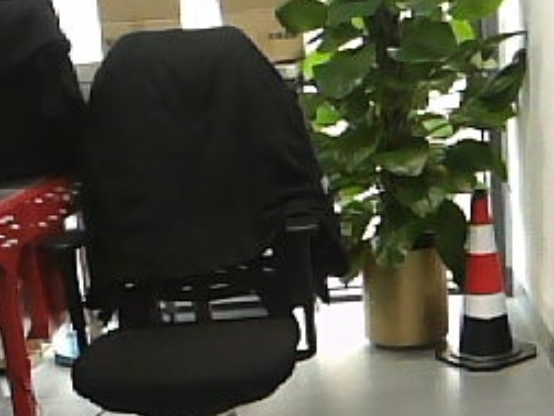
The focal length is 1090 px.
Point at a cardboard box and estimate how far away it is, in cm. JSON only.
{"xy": [143, 1], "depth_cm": 312.8}
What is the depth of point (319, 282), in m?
2.534
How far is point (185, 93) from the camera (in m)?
2.565
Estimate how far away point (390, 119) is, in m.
3.121
